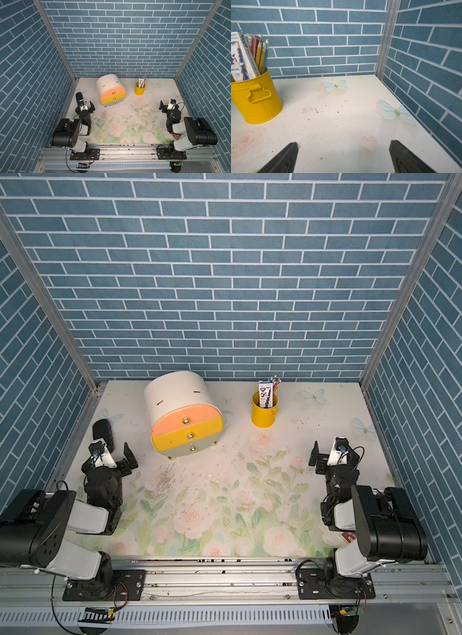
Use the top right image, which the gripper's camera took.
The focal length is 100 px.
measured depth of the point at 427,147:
22.3 cm
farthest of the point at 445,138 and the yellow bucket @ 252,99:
The point at 445,138
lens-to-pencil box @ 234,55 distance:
20.1 cm
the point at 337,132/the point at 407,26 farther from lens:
The point at 407,26
